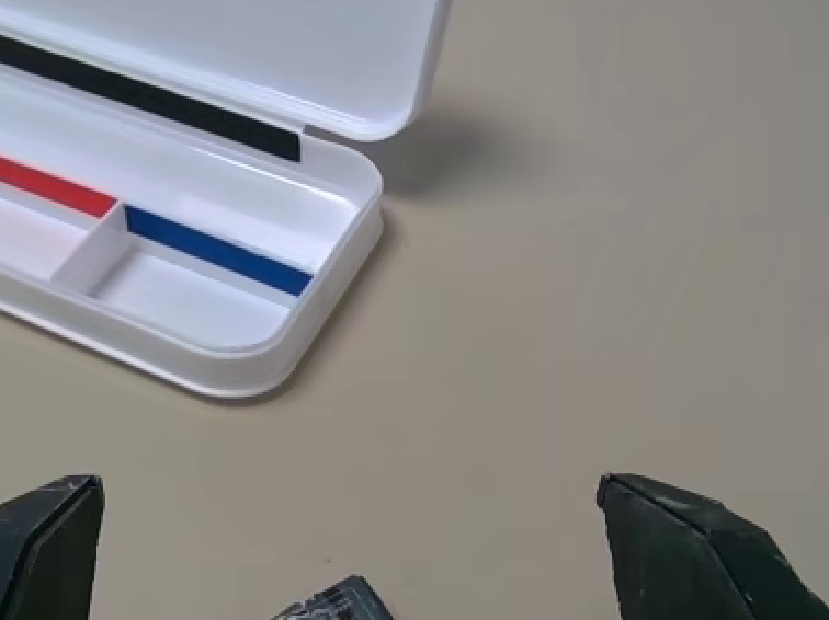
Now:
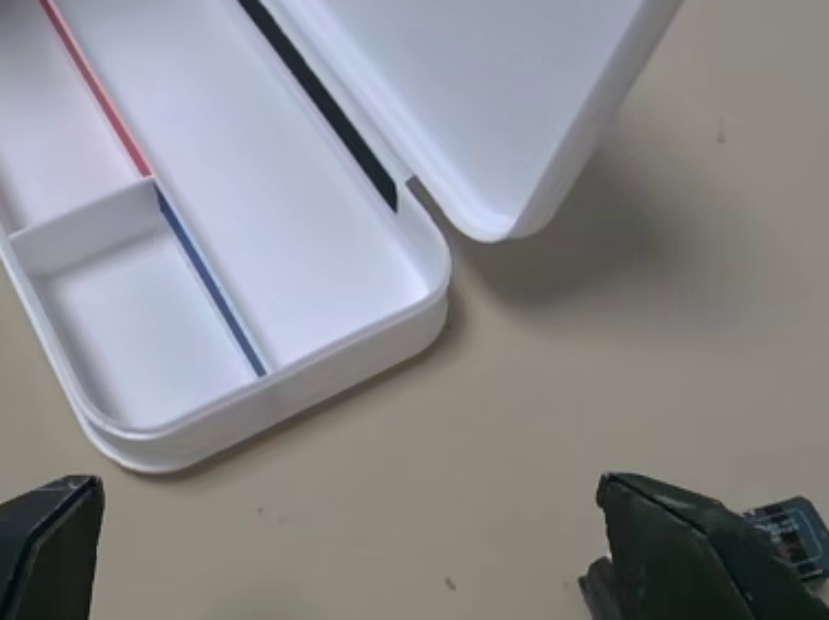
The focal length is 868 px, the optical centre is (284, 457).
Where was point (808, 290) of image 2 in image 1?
[356, 391]
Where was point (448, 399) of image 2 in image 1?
hidden
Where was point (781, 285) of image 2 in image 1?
[335, 391]
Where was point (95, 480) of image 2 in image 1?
on the gripper
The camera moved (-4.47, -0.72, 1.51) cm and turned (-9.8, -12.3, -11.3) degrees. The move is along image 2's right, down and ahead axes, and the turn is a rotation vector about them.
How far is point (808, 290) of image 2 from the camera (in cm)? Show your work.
Same point in image 1: (356, 391)
Lens distortion: small
With the camera's turn undone = (356, 391) rotated by (9.8, 12.3, 11.3) degrees = (582, 268)
Shift in x = 582 - 808 = -226 px
Pixels from centre = 582 - 284 = 298 px
Depth = (focal length × move right - pixels from centre × move ahead) / shift = (868 × (-4.47) - 298 × 1.51) / (-226) = (-3879.96 - 449.98) / (-226) = -4329.94 / (-226) = 19.2 cm
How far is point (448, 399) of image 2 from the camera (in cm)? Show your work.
Same point in image 1: hidden, so can't triangulate
Estimated depth ≈ 18.4 cm
